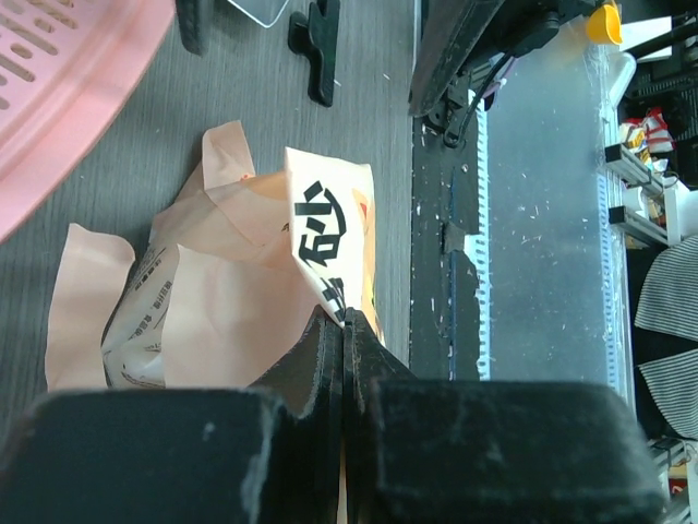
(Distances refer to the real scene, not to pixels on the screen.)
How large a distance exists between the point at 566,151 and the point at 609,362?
0.34 m

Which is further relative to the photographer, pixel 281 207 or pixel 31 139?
pixel 281 207

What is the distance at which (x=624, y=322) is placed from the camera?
0.74 meters

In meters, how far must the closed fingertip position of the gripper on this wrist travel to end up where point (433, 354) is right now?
0.28

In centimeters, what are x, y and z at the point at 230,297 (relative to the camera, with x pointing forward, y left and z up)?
(15.2, 4.2, -1.2)

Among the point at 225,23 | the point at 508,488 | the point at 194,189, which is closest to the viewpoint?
the point at 508,488

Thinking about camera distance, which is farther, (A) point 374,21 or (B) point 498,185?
(B) point 498,185

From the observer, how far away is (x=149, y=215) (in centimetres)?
25.5

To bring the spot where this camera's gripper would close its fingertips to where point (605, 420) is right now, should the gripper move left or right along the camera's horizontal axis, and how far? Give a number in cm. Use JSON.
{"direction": "right", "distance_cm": 2.3}

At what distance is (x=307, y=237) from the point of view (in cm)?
13.0

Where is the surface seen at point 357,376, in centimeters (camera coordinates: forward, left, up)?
(8.6, -0.1, -2.2)

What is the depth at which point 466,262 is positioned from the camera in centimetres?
45.4

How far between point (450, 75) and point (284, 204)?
9.1cm

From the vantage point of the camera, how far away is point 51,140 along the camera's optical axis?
152mm

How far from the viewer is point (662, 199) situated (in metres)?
0.91

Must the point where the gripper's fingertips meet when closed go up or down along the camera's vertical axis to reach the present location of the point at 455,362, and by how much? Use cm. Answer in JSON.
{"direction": "down", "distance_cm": 8.0}

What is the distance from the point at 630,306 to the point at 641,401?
0.607ft

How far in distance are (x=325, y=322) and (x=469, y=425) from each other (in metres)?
0.10

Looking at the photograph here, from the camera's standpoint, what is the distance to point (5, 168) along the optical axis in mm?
141

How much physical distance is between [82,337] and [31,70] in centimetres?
13.0

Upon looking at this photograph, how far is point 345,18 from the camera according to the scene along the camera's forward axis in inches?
14.88

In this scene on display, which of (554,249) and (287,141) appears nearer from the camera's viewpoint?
(287,141)

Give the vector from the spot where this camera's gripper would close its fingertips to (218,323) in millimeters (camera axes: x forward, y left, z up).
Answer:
(3, 43, -3)

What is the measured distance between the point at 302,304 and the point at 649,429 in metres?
0.96

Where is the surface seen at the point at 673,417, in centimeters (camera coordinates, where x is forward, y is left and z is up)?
(80.6, -61.6, -29.1)

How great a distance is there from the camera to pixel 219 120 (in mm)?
290

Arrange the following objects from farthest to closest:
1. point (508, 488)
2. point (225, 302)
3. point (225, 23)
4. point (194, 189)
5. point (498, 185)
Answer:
point (498, 185) → point (225, 23) → point (194, 189) → point (225, 302) → point (508, 488)
